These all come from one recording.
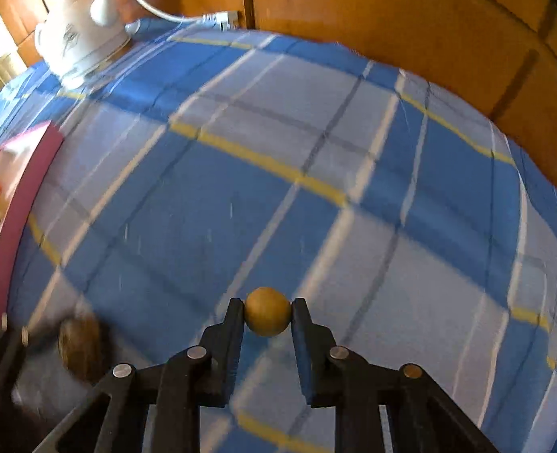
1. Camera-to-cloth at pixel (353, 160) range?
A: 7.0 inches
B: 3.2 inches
A: 7.0 inches
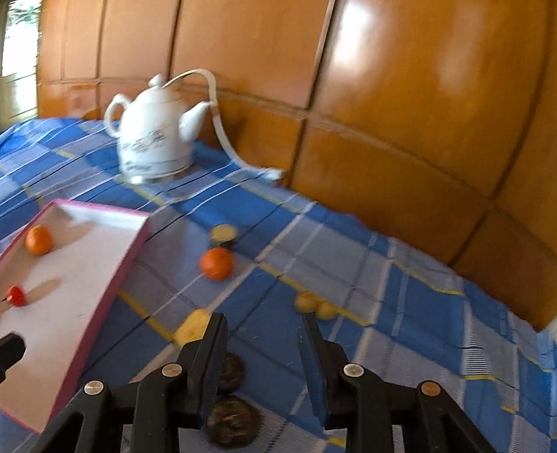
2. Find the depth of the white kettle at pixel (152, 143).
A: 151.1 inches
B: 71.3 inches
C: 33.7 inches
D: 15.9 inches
D: 15.9 inches
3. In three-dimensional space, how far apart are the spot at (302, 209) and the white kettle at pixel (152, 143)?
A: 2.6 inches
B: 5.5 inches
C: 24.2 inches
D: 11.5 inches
D: 11.5 inches
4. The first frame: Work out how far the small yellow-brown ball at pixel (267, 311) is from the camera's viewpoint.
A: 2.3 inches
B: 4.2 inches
B: 4.2 inches
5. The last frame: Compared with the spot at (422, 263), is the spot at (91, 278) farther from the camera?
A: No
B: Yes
A: No
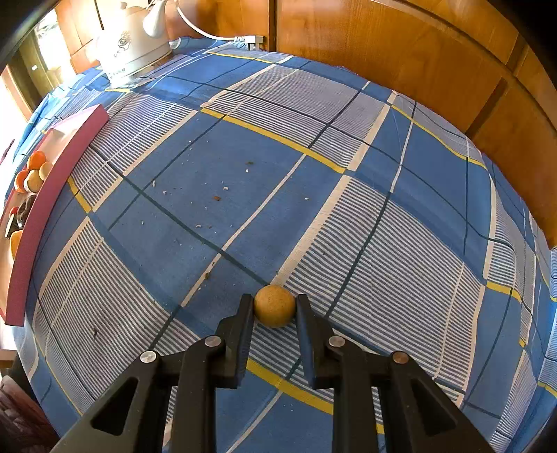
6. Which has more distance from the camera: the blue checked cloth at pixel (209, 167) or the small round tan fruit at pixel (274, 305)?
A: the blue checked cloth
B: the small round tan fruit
A: the blue checked cloth
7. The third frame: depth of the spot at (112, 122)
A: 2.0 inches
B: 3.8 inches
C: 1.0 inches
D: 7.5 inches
D: 7.5 inches
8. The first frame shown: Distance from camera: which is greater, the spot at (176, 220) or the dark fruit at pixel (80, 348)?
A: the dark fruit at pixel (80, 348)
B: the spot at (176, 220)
B: the spot at (176, 220)
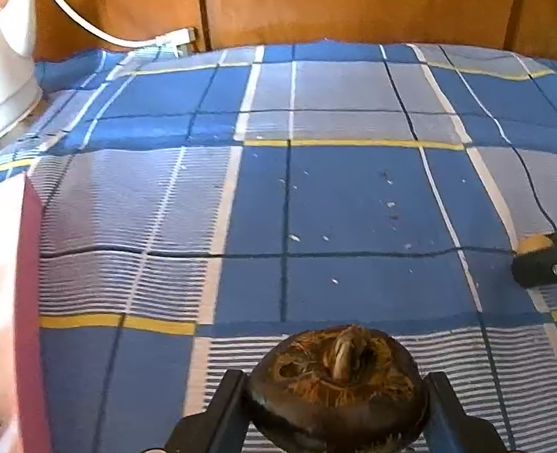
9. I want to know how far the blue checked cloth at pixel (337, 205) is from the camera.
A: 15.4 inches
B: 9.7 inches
B: 9.7 inches
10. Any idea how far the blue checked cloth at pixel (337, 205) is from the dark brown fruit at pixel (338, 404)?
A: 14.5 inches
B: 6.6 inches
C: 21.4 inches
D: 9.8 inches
B: 6.6 inches
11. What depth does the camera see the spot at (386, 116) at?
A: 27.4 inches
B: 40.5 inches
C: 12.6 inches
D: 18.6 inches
C: 12.6 inches
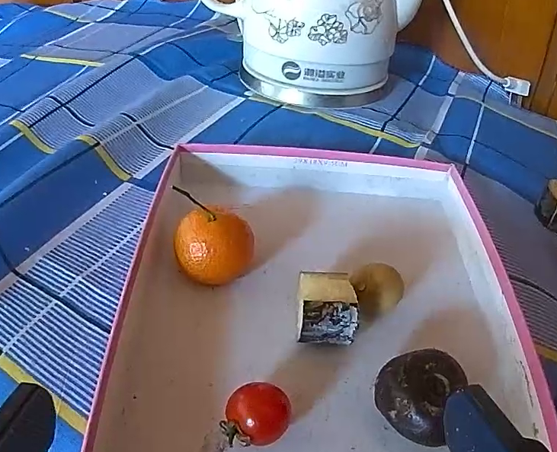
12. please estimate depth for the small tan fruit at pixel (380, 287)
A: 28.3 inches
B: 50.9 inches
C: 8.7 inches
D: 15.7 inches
C: 8.7 inches
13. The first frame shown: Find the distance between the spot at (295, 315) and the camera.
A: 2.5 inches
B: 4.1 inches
B: 4.1 inches
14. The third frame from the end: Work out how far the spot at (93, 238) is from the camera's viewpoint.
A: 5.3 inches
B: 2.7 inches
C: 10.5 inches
A: 5.3 inches
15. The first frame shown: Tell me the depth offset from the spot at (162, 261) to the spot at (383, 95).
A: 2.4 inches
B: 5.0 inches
A: 2.4 inches
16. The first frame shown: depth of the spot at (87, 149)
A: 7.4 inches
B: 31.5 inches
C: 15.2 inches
A: 7.4 inches
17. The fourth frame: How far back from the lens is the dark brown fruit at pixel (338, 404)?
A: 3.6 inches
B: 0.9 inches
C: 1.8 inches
A: 3.6 inches
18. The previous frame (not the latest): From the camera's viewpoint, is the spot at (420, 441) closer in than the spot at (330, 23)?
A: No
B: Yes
B: Yes
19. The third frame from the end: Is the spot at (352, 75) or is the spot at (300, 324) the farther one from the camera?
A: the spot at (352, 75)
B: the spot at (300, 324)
A: the spot at (352, 75)
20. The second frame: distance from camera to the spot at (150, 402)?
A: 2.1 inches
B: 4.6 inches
A: 2.1 inches
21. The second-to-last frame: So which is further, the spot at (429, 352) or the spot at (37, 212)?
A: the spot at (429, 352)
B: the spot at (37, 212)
B: the spot at (37, 212)
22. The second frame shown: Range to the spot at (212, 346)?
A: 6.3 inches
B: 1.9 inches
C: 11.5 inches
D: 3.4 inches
D: 3.4 inches
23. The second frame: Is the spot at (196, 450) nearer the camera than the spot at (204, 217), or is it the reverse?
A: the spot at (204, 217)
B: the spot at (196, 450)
B: the spot at (196, 450)
